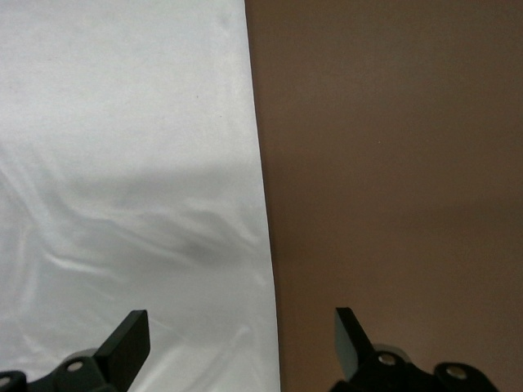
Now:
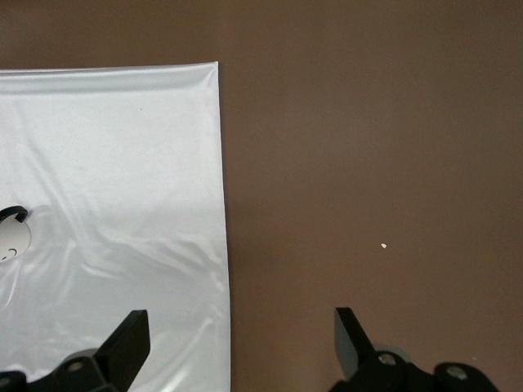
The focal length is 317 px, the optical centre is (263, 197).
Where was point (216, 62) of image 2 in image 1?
out of view
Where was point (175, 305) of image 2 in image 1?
[192, 308]
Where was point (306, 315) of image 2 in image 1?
[397, 317]
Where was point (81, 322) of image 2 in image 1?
[59, 334]
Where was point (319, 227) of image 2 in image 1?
[423, 177]
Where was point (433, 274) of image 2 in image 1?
out of view
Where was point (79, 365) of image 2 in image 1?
on the gripper
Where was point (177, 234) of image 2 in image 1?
[186, 201]
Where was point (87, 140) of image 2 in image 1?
[21, 50]
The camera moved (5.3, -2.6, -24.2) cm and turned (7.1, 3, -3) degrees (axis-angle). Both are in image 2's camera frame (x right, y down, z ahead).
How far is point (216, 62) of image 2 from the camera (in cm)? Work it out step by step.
In image 1: out of view, so can't triangulate
Depth by eye ≈ 57.7 cm
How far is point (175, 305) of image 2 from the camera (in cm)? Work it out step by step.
In image 1: (192, 308)
Lens distortion: small
Without the rotation = (192, 308) rotated by (-7.1, -3, 3) degrees = (163, 352)
Disparity in y = 352 − 305 = 47 px
Pixels from centre = 352 − 197 = 155 px
Depth = (focal length × move down − pixels from centre × move ahead) ÷ disparity = (317 × (-2.6) − 155 × (-24.2)) ÷ 47 = (-824.2 − (-3751)) ÷ 47 = 2926.8 ÷ 47 = 62.3 cm
